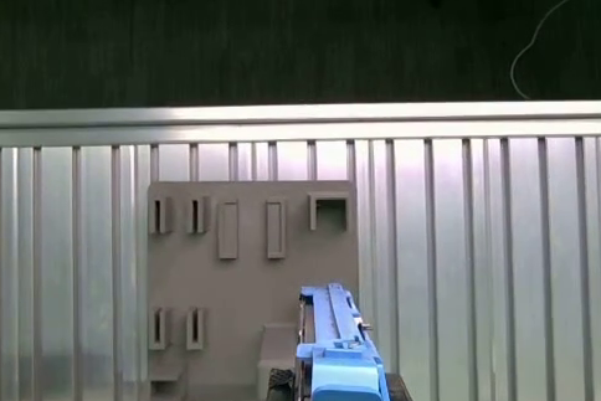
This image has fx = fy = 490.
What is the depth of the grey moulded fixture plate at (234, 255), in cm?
48.3
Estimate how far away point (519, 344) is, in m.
0.502
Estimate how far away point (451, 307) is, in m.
0.501
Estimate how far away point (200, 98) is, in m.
1.315
